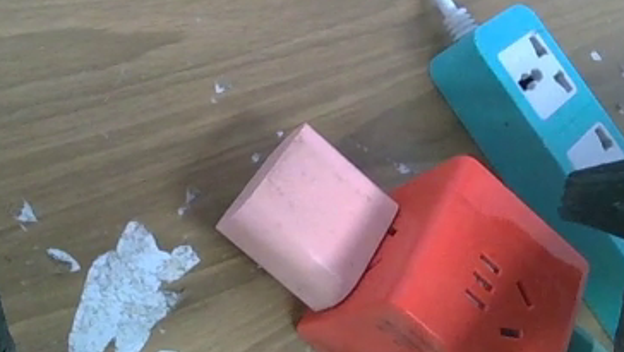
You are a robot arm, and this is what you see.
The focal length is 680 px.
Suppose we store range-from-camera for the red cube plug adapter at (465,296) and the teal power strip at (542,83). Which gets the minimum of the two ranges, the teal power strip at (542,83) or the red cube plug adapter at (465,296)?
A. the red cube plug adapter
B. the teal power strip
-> A
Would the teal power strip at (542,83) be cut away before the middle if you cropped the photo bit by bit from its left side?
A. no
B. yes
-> A
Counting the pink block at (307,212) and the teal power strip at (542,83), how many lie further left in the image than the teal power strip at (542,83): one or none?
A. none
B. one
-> B
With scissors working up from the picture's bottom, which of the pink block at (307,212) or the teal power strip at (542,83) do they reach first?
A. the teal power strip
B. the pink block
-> B
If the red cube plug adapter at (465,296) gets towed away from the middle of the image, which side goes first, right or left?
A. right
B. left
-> A
